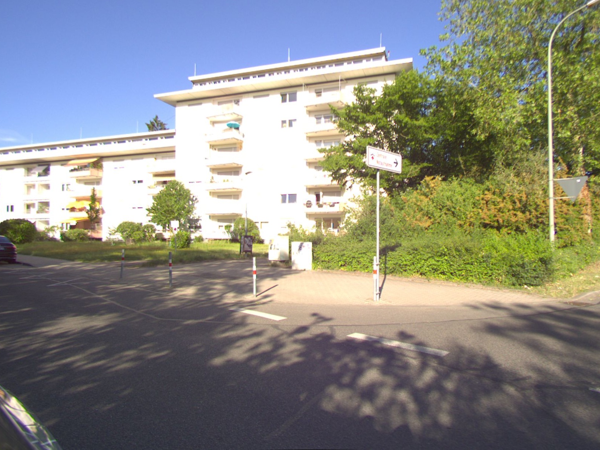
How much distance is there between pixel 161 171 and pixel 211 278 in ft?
124

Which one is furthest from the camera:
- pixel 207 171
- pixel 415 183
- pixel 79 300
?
pixel 207 171

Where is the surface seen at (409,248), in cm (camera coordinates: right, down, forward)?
(372, 77, 1253)

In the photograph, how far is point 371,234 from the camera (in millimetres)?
14640

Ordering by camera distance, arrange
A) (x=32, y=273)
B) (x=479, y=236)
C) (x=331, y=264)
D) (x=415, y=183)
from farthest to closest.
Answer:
(x=415, y=183)
(x=32, y=273)
(x=331, y=264)
(x=479, y=236)

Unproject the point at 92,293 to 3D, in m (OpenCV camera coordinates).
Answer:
(-5.86, 1.89, 10.86)

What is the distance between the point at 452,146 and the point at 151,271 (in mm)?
17353

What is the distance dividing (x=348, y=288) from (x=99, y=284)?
8668mm

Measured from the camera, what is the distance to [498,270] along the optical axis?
1023cm

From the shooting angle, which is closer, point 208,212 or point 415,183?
point 415,183

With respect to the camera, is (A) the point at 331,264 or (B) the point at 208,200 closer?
(A) the point at 331,264

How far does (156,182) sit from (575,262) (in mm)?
47497

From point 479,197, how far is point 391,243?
5425 millimetres

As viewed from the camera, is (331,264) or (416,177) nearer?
(331,264)

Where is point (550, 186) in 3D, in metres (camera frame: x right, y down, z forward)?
(9.54, -1.42, 13.86)

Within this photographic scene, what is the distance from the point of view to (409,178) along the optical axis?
64.1 ft

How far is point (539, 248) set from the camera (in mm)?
10063

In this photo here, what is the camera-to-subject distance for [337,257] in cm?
1400

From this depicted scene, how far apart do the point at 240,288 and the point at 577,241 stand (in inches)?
501

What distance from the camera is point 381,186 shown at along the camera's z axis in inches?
745

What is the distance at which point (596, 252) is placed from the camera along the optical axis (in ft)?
49.0

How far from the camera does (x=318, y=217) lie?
3871cm

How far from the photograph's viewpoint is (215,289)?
11.2 m
